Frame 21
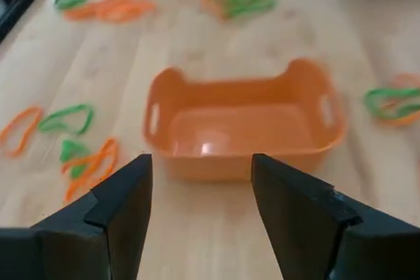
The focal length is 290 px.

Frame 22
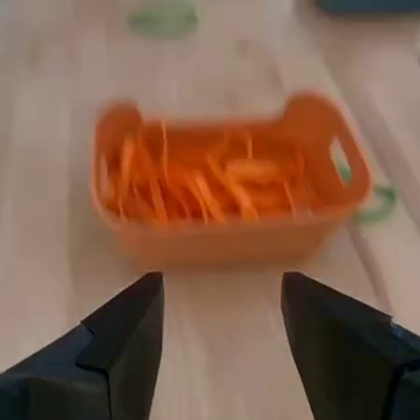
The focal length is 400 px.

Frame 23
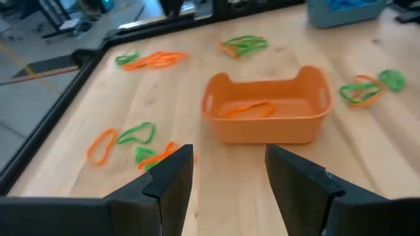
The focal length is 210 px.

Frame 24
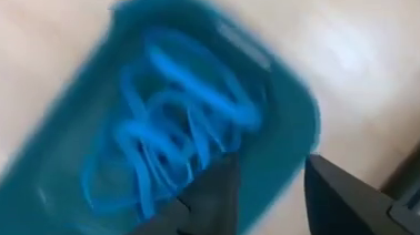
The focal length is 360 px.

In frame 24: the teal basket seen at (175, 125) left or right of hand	Left.
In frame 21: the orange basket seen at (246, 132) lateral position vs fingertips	0.059 m to the right.
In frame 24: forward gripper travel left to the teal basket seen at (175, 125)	0.080 m.
